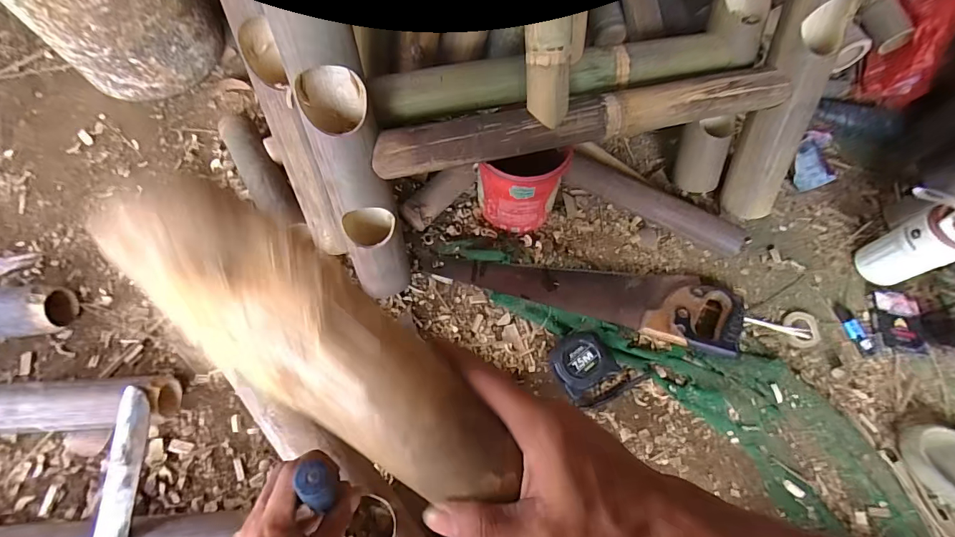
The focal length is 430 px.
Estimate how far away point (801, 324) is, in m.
0.673
